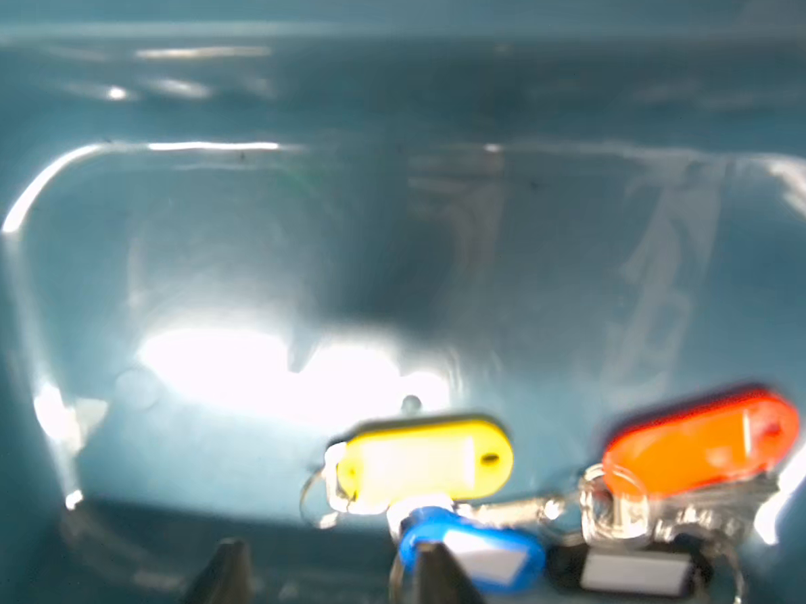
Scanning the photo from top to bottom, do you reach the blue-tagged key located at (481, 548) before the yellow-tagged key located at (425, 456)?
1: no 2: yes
1
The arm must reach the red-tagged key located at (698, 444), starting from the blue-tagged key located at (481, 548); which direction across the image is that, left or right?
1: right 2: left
1
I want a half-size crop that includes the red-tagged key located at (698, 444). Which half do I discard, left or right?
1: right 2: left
2
